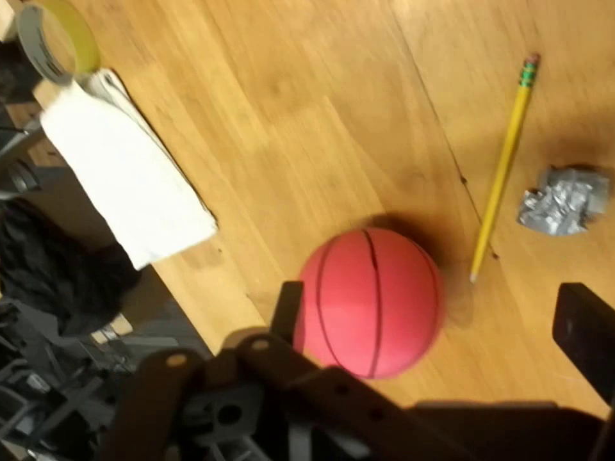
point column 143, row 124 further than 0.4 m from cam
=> yes
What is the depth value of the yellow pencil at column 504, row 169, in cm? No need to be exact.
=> About 31 cm from the camera.
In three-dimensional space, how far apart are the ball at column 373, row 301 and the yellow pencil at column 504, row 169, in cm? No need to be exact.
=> 13 cm
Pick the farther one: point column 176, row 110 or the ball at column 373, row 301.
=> Point column 176, row 110, by depth.
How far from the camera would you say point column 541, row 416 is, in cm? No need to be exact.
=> Roughly 9 cm from the viewpoint.
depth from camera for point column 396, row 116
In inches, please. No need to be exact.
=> Approximately 13 in.
